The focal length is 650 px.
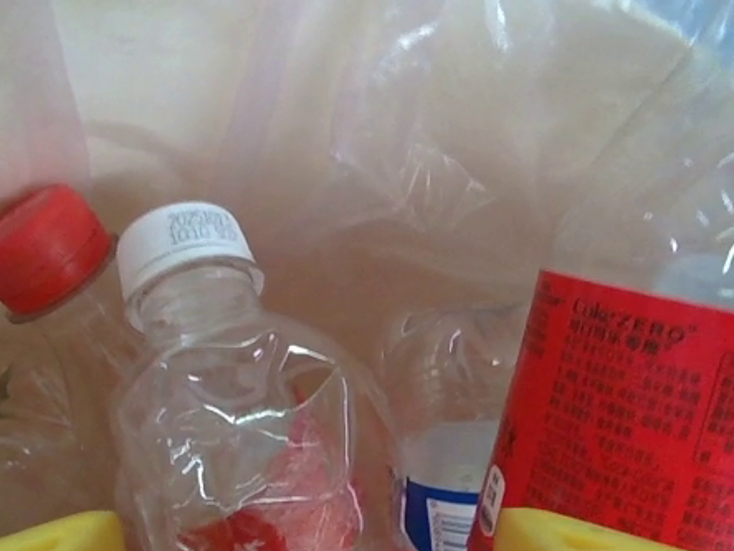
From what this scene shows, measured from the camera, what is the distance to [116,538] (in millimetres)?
86

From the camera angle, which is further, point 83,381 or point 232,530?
point 83,381

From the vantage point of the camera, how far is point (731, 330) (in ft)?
0.328

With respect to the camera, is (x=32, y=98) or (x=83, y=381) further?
(x=83, y=381)

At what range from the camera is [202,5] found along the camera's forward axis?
127 millimetres

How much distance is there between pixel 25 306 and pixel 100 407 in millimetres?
42

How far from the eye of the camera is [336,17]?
14.1 cm

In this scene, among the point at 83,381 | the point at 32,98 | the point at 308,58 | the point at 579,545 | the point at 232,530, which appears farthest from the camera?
the point at 83,381

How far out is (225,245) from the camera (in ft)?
0.447

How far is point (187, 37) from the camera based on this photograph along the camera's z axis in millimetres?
132

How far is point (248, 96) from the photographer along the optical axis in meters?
0.152

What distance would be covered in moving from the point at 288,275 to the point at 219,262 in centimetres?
6.8

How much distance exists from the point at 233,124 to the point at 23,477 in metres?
0.119

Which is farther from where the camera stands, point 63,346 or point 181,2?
point 63,346

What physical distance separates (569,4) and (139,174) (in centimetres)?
10.4

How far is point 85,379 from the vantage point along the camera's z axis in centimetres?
17.1

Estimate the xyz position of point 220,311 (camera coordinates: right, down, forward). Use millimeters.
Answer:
(-29, 7, 126)

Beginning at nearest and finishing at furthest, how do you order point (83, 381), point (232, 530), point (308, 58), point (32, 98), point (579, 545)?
1. point (579, 545)
2. point (232, 530)
3. point (32, 98)
4. point (308, 58)
5. point (83, 381)

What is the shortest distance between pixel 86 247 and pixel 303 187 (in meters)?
0.059

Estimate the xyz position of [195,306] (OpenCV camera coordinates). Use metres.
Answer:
(-0.034, 0.006, 0.126)

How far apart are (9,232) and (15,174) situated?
0.013 meters

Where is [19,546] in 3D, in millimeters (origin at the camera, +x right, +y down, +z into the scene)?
(-42, 33, 74)

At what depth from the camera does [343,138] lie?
0.542 feet
